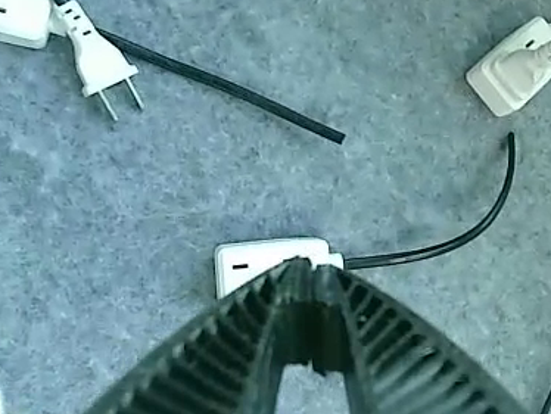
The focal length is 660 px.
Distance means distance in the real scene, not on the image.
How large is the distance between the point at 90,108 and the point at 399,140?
0.505 ft

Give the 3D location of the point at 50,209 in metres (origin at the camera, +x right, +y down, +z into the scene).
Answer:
(-0.097, 0.001, 0.310)

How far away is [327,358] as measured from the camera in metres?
0.12

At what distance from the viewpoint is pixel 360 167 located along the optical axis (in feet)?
1.12

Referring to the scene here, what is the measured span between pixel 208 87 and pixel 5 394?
16.1 centimetres

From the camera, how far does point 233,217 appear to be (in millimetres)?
327

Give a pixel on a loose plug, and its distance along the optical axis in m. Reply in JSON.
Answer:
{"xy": [103, 72], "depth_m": 0.308}

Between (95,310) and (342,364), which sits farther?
(95,310)

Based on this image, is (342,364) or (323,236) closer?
(342,364)

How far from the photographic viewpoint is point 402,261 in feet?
1.10

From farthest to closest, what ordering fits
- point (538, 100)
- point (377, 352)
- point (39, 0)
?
point (538, 100), point (39, 0), point (377, 352)

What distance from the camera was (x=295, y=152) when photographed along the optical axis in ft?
1.10

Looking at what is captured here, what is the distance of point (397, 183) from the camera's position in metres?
0.35

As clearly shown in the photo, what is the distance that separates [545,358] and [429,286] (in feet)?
0.26

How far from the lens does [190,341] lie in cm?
10.8

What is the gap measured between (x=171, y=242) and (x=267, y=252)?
44 mm

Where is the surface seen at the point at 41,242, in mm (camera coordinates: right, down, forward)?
(-100, 15, 308)

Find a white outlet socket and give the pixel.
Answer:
[248, 265]

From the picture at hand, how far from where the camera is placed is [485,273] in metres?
0.35
